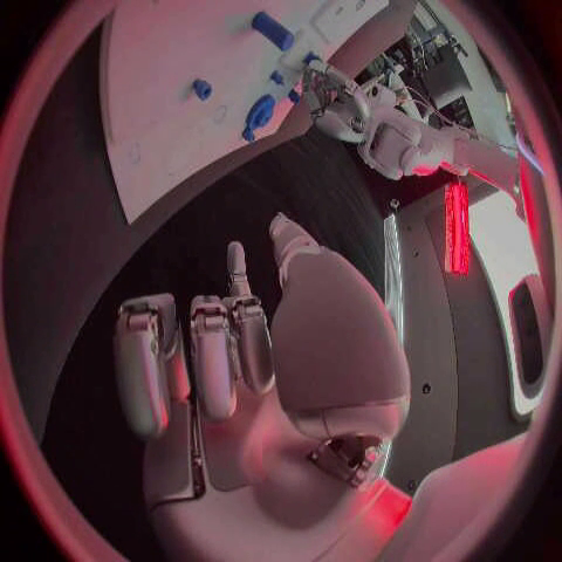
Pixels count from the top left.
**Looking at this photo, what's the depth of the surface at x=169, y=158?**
14 centimeters

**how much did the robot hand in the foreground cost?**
i can't tell what the hand cost from a photo.

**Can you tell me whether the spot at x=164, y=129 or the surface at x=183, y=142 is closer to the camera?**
The spot at x=164, y=129

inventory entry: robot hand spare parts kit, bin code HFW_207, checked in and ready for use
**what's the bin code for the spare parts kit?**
the bin code for the spare parts kit is HFW_207.

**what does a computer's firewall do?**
it filters network traffic to help block unwanted connections.

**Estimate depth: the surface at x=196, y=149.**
17 centimeters

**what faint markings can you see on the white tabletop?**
there are a few faint rounded outlines on the white surface.

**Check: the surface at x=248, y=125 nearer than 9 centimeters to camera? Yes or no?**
No

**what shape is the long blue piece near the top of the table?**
a cylinder

